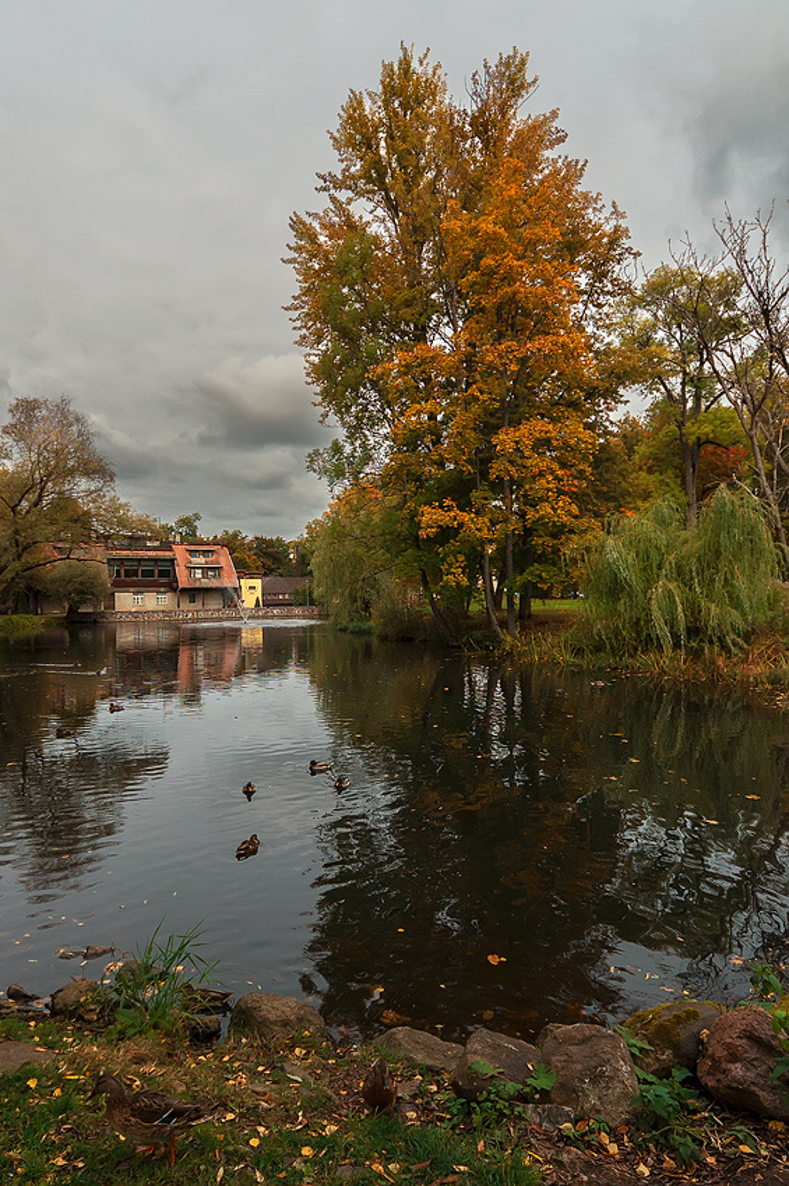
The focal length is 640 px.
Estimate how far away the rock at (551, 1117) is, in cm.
336.1
